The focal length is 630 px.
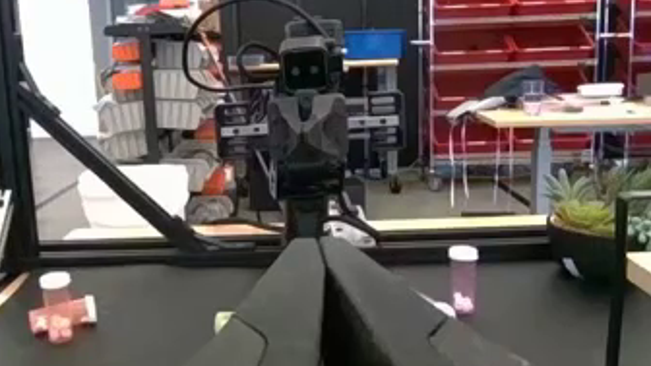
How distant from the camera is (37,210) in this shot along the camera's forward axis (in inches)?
29.94

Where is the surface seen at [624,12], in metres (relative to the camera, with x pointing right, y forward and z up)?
(2.143, 4.717, 1.236)

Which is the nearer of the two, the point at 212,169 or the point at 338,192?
the point at 338,192

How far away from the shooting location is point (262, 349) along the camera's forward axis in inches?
2.60

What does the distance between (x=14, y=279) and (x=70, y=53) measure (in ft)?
15.088

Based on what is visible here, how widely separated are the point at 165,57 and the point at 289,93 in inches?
90.01

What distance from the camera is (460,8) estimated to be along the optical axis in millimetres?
4536

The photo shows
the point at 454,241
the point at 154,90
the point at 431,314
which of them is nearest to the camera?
the point at 431,314

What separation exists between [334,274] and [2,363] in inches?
21.52

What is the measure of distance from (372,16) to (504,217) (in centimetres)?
401.2

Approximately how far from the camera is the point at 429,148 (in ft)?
15.873

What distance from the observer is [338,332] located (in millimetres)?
90

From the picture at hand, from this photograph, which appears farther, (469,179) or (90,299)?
(469,179)

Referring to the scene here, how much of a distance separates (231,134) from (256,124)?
0.090 ft

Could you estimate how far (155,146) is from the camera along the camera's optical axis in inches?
110.43

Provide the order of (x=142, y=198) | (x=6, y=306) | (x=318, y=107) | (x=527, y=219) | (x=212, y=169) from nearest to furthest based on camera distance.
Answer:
(x=318, y=107) → (x=6, y=306) → (x=142, y=198) → (x=527, y=219) → (x=212, y=169)

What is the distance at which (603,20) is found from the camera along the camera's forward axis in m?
4.681

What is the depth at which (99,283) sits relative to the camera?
709 millimetres

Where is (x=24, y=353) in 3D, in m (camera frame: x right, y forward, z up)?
(-0.274, 0.547, -0.156)

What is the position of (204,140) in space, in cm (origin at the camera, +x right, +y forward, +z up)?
(-60.9, 308.1, 21.3)

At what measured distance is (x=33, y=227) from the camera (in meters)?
0.757

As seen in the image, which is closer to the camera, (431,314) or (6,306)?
(431,314)

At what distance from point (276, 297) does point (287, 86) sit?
1.839ft
